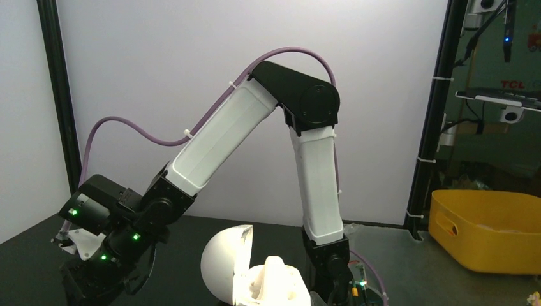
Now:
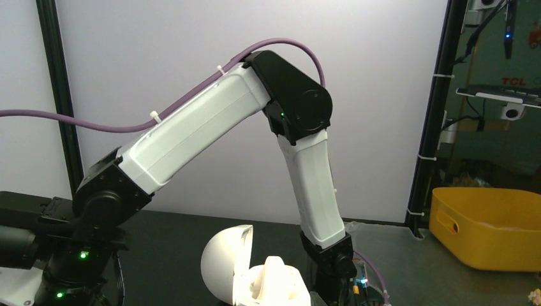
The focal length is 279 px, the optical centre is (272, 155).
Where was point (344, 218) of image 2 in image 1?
[344, 220]
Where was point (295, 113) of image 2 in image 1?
moved
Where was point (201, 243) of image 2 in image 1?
[202, 243]
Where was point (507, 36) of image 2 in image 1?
[506, 39]
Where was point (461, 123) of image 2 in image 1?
[460, 126]
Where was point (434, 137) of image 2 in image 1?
[434, 139]
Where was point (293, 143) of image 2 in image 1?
moved
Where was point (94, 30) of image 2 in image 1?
[94, 31]
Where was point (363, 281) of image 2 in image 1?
[363, 283]
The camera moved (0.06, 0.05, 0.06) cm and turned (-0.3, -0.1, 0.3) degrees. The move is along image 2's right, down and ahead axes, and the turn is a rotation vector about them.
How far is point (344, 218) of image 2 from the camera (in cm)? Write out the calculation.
Match in image 1: (344, 220)
Lens distortion: small
Without the rotation = (344, 220) rotated by (0.3, 0.1, -0.3) degrees = (345, 218)
Disparity in x = 345 - 344 = 1 px, too small to triangulate
Depth by eye ≈ 82.5 cm
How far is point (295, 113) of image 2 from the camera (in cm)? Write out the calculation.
Match in image 1: it moved, so can't triangulate
Depth by eye ≈ 33.3 cm
